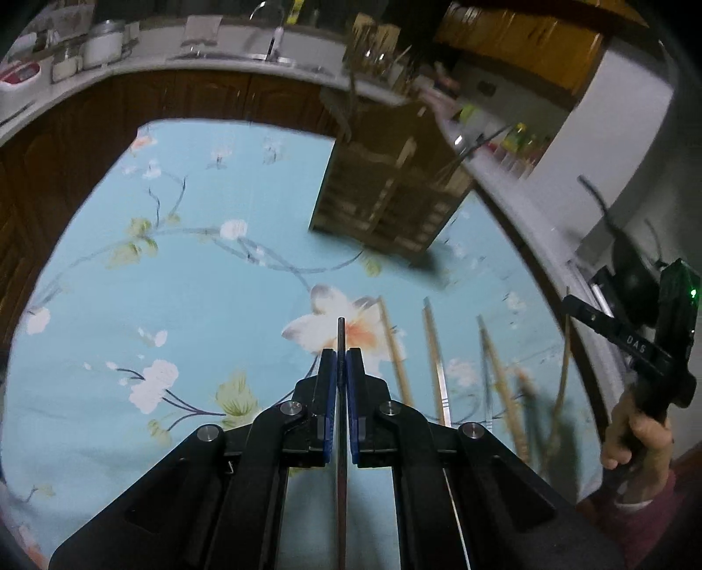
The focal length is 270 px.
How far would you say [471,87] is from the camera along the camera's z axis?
1.238m

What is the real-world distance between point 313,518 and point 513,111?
1686 mm

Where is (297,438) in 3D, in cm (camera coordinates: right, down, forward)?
(-1.1, 4.2, 6.6)

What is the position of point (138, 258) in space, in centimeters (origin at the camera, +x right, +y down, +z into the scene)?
(-19.5, -2.9, 21.1)

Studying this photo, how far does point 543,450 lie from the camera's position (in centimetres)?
21.9

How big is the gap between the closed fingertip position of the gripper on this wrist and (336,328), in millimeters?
113

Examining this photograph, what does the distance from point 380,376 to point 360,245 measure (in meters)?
0.163

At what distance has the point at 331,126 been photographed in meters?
1.109

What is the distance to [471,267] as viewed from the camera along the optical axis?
388 millimetres

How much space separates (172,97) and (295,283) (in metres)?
1.221

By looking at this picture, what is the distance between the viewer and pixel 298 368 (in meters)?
0.208

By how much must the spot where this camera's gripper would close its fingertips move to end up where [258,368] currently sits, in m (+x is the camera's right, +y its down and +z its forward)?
(-0.061, 0.027, 0.065)

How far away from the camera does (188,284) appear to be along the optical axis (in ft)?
0.711

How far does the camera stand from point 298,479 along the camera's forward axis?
15.3 centimetres

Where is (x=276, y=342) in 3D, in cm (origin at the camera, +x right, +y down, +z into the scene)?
(-5.1, 4.5, 21.5)

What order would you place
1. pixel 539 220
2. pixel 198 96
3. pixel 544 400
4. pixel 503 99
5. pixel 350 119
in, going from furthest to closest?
pixel 503 99
pixel 198 96
pixel 539 220
pixel 544 400
pixel 350 119

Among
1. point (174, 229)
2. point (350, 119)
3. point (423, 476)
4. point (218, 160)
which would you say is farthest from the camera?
point (218, 160)

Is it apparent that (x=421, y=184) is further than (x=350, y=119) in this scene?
Yes

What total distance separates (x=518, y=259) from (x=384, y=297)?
15.69 inches

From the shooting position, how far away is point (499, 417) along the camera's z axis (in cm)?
23.5

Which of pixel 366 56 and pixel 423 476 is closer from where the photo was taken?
pixel 423 476

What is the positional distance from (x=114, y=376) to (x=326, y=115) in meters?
1.261

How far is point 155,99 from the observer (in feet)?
2.556

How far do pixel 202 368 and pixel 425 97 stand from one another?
1758 mm

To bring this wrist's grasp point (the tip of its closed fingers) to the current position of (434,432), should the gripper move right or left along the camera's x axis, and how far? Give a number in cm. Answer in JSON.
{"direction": "right", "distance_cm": 2.7}

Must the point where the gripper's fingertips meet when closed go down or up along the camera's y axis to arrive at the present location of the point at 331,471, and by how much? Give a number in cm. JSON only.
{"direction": "down", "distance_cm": 9.8}

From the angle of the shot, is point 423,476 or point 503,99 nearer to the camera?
point 423,476
